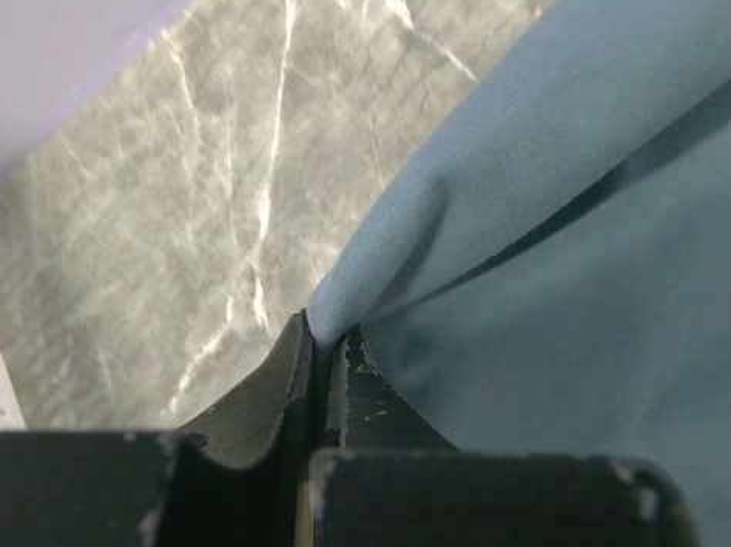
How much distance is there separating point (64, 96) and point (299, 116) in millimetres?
144

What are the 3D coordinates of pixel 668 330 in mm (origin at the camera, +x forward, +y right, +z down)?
(179, 89, 17)

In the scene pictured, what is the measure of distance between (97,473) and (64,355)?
1.037 feet

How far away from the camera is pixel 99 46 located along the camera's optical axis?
30.4 cm

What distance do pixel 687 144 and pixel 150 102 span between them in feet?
0.81

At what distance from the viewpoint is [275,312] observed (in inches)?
10.51

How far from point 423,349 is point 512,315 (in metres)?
0.03

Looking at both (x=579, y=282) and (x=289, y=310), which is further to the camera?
(x=289, y=310)

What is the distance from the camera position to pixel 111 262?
0.30 meters

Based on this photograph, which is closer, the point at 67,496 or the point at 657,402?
the point at 67,496

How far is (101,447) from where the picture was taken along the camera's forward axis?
0.03 metres

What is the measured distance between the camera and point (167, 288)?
290 mm

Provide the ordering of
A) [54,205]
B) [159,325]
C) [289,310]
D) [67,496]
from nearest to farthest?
[67,496], [289,310], [159,325], [54,205]

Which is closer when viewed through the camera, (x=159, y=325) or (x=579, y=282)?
(x=579, y=282)

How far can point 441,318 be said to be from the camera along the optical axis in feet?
0.58

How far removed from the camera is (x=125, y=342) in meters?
0.30

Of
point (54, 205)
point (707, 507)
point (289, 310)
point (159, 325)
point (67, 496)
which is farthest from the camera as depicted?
point (54, 205)

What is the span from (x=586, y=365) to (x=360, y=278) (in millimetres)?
88

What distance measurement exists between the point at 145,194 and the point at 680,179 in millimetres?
237

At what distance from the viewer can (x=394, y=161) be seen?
0.824 feet

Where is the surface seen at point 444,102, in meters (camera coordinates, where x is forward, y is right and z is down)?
(0.245, 0.032, -0.070)

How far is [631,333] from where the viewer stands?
18.0 cm

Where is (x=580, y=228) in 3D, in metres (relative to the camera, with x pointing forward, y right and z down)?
(0.178, 0.063, -0.013)
